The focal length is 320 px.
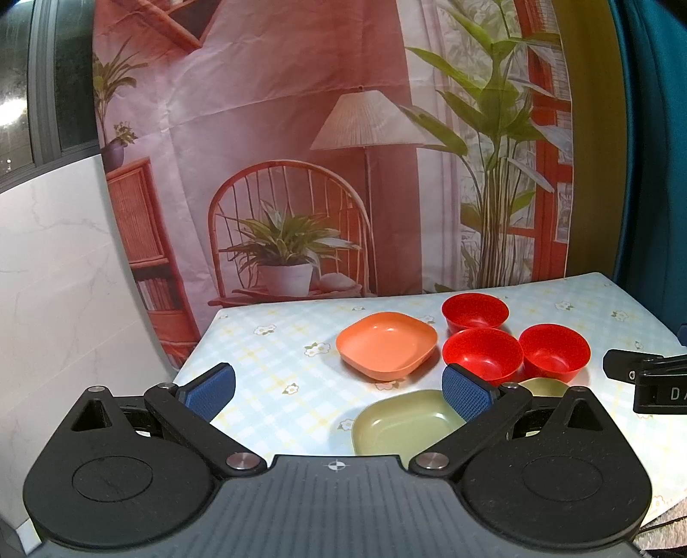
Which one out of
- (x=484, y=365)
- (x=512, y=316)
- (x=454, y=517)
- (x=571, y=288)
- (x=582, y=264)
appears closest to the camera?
(x=454, y=517)

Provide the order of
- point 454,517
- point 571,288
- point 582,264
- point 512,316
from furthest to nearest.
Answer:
1. point 582,264
2. point 571,288
3. point 512,316
4. point 454,517

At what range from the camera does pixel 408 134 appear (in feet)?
2.022

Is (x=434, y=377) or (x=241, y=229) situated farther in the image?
(x=241, y=229)

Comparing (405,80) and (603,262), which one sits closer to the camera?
(405,80)

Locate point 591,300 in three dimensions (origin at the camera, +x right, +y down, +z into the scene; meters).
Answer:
(0.563, 0.024, 0.546)

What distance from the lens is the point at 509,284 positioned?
2.390 feet

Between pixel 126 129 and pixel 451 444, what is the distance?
0.975m

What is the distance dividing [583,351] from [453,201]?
1.415 ft

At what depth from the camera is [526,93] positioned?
0.519 m

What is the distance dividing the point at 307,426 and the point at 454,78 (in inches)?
27.96

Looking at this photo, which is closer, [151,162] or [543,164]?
[543,164]

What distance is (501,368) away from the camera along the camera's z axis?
0.427m

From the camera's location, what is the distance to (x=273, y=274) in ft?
2.661

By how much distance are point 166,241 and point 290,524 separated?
3.007 ft

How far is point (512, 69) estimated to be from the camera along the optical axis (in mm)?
499

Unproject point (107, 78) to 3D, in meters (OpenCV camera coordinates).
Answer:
(-0.659, -0.609, 0.589)

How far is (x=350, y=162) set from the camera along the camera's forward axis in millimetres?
662

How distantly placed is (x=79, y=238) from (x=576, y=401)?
46.58 inches

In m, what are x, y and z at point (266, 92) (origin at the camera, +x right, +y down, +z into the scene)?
(-0.157, -0.441, 0.606)

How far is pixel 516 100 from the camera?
1.747 feet

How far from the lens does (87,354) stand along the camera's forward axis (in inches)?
33.24

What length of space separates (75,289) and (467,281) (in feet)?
3.891
